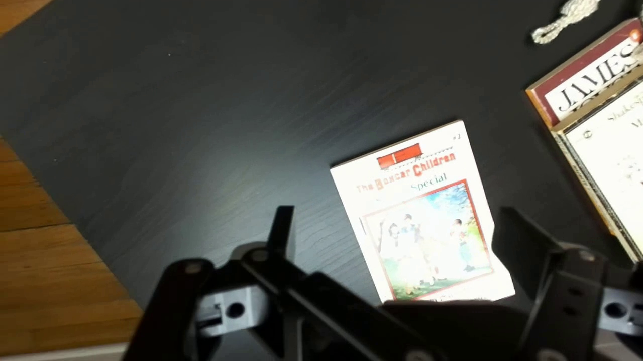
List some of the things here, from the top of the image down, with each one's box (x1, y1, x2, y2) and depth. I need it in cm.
- maroon book: [526, 18, 643, 129]; 34.0 cm
- cream paperback book: [552, 68, 643, 261]; 33.4 cm
- white paperback book: [331, 121, 514, 302]; 37.9 cm

